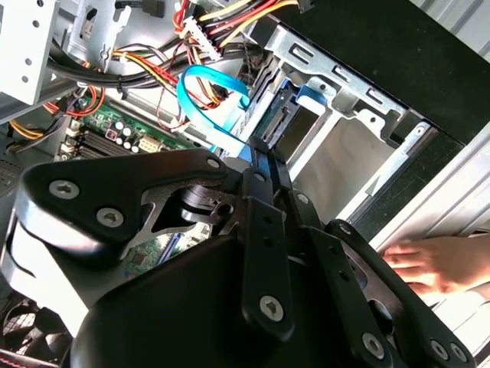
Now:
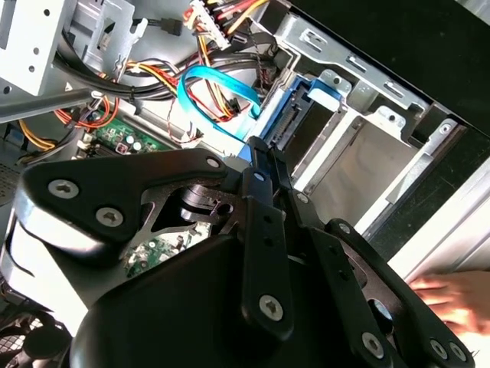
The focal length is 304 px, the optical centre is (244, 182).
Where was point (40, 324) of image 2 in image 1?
hidden
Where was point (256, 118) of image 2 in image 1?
[245, 109]
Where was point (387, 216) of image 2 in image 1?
[366, 207]
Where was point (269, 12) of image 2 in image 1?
[260, 27]
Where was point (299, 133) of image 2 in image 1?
[288, 132]
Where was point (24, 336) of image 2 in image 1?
[33, 314]
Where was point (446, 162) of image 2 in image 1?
[419, 160]
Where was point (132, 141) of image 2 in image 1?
[121, 127]
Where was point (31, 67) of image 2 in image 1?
[24, 77]
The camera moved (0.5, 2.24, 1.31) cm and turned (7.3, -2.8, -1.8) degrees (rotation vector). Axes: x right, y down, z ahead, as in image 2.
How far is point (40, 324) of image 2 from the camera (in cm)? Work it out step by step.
Same point in image 1: hidden, so can't triangulate
Depth by eye ≈ 32.8 cm
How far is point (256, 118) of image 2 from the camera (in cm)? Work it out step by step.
Same point in image 1: (245, 109)
Lens distortion: small
Corrected for the turn = (245, 109) rotated by (-7.3, 2.8, 1.8) degrees = (261, 149)
Parallax in y = 149 − 118 = 31 px
Pixels from centre = 149 − 182 = -33 px
Depth = (focal length × move down − pixels from centre × move ahead) ÷ parallax = (304 × 2.24 − (-33) × 1.31) ÷ 31 = (680.96 − (-43.23)) ÷ 31 = 724.19 ÷ 31 = 23.4 cm
